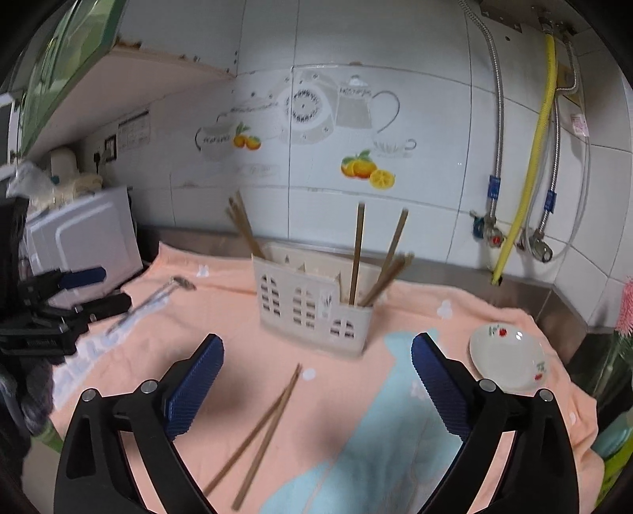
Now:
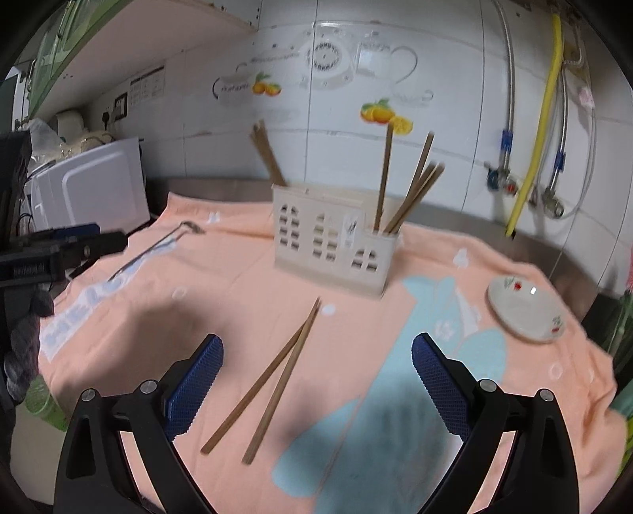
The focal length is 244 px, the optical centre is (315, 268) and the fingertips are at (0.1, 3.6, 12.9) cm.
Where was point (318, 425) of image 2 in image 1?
[297, 478]
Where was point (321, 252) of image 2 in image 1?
[300, 320]
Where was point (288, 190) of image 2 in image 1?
[266, 262]
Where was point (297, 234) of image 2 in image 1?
[278, 302]
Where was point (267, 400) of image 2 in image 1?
[251, 458]
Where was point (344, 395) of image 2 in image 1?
[321, 452]
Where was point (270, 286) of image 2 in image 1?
[255, 349]
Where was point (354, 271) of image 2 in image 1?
[333, 338]
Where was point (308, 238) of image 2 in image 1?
[288, 307]
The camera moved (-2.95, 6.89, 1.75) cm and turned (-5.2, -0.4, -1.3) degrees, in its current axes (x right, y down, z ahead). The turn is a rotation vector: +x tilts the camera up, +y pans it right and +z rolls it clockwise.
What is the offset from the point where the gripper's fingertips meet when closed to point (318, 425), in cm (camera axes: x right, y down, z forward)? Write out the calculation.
Match in image 1: (297, 478)
Lens distortion: too large to triangulate
Depth ~ 20.1 cm
Right of the camera ~ 0.2 cm
Down from the camera ~ 15.1 cm
Offset = (right, down, depth) - fingertips = (0.2, 15.1, 20.1) - (0.1, 3.6, 12.9) = (0.1, 11.5, 7.2) cm
Between the fingers? no
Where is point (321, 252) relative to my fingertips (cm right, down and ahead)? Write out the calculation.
Match in image 1: (300, 320)
Lens distortion: small
Corrected for the turn = (300, 320) rotated by (5.2, 0.4, 1.3) degrees = (301, 297)
Parallax in y = 297 - 252 = 45 px
Pixels from centre = 297 - 268 = 29 px
Depth = (focal length * move down - pixels from centre * move ahead) / parallax = (244 * 6.89 - 29 * 1.75) / 45 = (1681.16 - 50.75) / 45 = 1630.41 / 45 = 36.2 cm
Right of the camera ~ 0.8 cm
Down from the camera ~ -2.5 cm
Offset = (right, down, depth) - fingertips = (0.8, -2.5, 36.2) - (0.1, 3.6, 12.9) = (0.7, -6.1, 23.3) cm
Between the fingers? no
